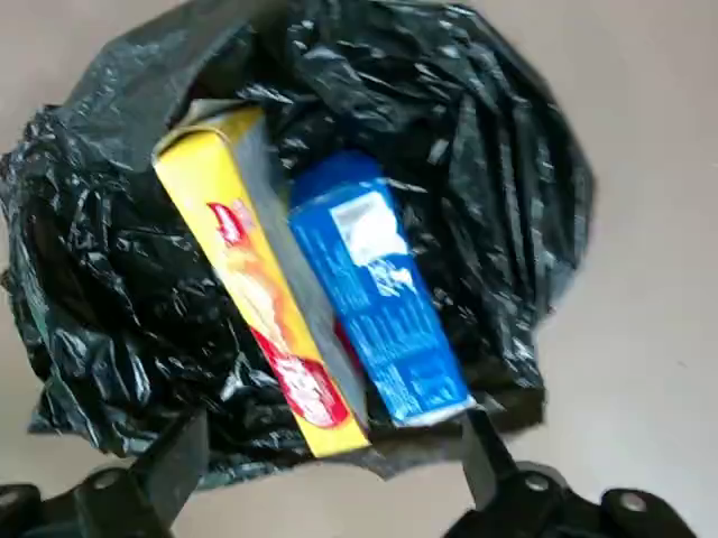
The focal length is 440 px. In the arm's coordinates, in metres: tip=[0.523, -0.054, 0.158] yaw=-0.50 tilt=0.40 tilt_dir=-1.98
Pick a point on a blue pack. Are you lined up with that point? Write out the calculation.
Blue pack: at (344, 226)
Going straight down, the gripper lands at: (341, 280)
Offset right in the image ≈ 0.002 m
Offset up in the image ≈ 0.032 m
Image right, in the arm's axes = (cos(yaw), sin(yaw)) = (cos(-0.50), sin(-0.50)) = (0.878, -0.479)
Image up, in the arm's axes = (-sin(yaw), cos(yaw)) = (0.479, 0.878)
Move = offset right × image right + offset up × image up = 0.002 × (0.878, -0.479) + 0.032 × (0.479, 0.878) = (0.017, 0.027) m
Target = tip + move = (0.523, -0.054) + (0.017, 0.027) = (0.540, -0.027) m
Distance to move = √(0.017² + 0.027²) = 0.032 m
Lined up (within 0.02 m)? 0.032 ≥ 0.02, so no
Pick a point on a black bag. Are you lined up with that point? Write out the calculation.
Black bag: at (136, 336)
Going straight down, the gripper lands at: (341, 280)
Offset right in the image ≈ -0.153 m
Offset up in the image ≈ -0.073 m
Image right, in the arm's axes = (cos(yaw), sin(yaw)) = (cos(-0.50), sin(-0.50)) = (0.878, -0.479)
Image up, in the arm's axes = (-sin(yaw), cos(yaw)) = (0.479, 0.878)
Move = offset right × image right + offset up × image up = -0.153 × (0.878, -0.479) + (-0.073) × (0.479, 0.878) = (-0.169, 0.009) m
Target = tip + move = (0.523, -0.054) + (-0.169, 0.009) = (0.354, -0.045) m
Distance to move = √((-0.169)² + 0.009²) = 0.169 m
Lined up (within 0.02 m)? 0.169 ≥ 0.02, so no
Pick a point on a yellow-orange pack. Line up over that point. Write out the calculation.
Yellow-orange pack: at (220, 176)
Going straight down, the gripper lands at: (341, 280)
Offset right in the image ≈ -0.049 m
Offset up in the image ≈ 0.068 m
Image right, in the arm's axes = (cos(yaw), sin(yaw)) = (cos(-0.50), sin(-0.50)) = (0.878, -0.479)
Image up, in the arm's axes = (-sin(yaw), cos(yaw)) = (0.479, 0.878)
Move = offset right × image right + offset up × image up = -0.049 × (0.878, -0.479) + 0.068 × (0.479, 0.878) = (-0.010, 0.083) m
Target = tip + move = (0.523, -0.054) + (-0.010, 0.083) = (0.513, 0.029) m
Distance to move = √((-0.010)² + 0.083²) = 0.084 m
Lined up before the move (within 0.02 m)? 0.084 ≥ 0.02, so no
